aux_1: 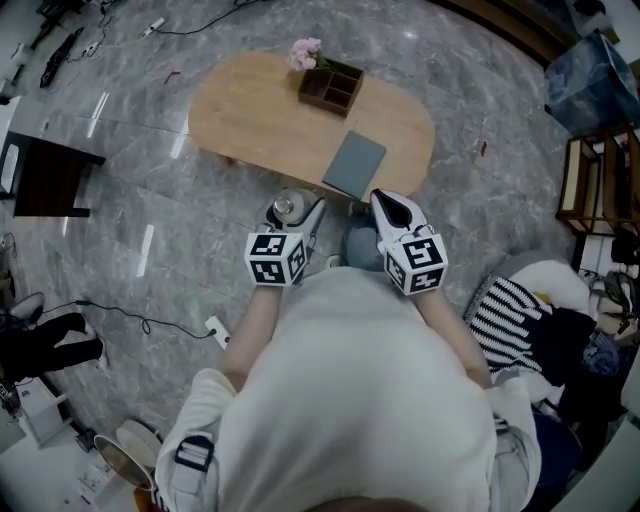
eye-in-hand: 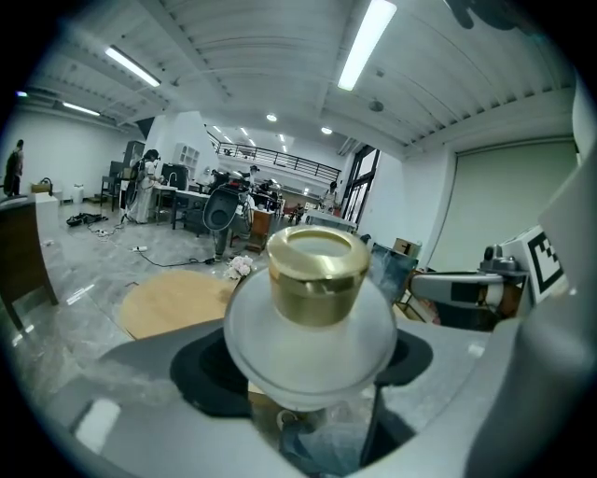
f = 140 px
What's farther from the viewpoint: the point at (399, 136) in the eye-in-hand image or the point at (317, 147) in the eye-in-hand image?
the point at (317, 147) in the eye-in-hand image
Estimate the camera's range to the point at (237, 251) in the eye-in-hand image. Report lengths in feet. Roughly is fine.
approximately 7 feet
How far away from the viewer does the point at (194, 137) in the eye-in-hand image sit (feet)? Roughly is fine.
approximately 11 feet
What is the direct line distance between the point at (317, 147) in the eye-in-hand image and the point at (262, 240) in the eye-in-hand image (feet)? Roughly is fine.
approximately 18 feet
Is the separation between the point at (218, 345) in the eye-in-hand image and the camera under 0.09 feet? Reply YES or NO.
NO
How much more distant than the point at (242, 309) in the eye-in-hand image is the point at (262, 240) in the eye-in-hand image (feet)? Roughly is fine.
approximately 7 feet
